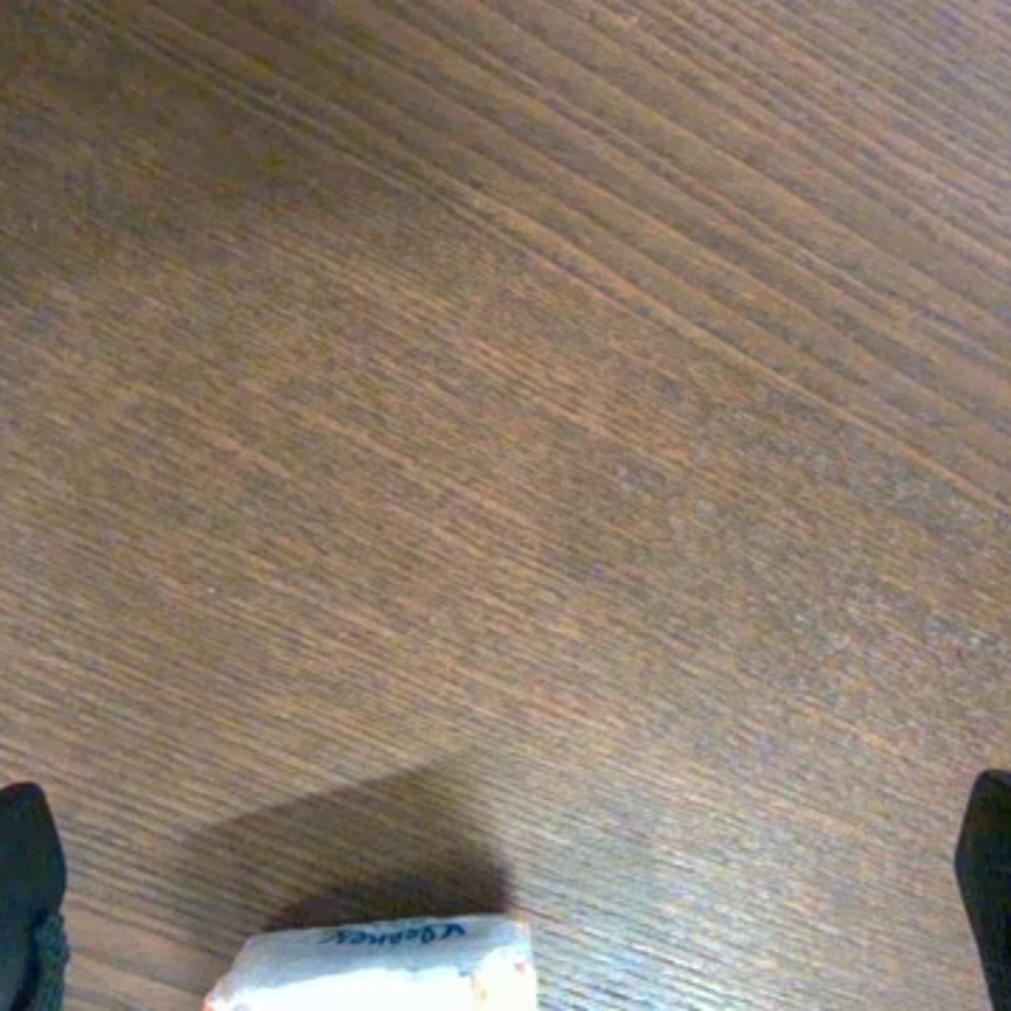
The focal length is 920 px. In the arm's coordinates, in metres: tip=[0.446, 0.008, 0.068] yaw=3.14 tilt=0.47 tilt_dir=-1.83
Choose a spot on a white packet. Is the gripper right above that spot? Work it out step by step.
White packet: at (447, 964)
Where the gripper would land: (459, 688)
Offset right in the image ≈ -0.003 m
Offset up in the image ≈ -0.041 m
Image right, in the arm's axes = (cos(yaw), sin(yaw)) = (cos(3.14), sin(3.14)) = (-1.000, 0.002)
Image up, in the arm's axes = (-sin(yaw), cos(yaw)) = (-0.002, -1.000)
Move = offset right · image right + offset up · image up = -0.003 · (-1.000, 0.002) + (-0.041) · (-0.002, -1.000) = (0.003, 0.041) m
Goal = tip + move = (0.446, 0.008) + (0.003, 0.041) = (0.449, 0.049) m
Distance to move = √(0.003² + 0.041²) = 0.041 m
Lined up (within 0.02 m)? 0.041 ≥ 0.02, so no
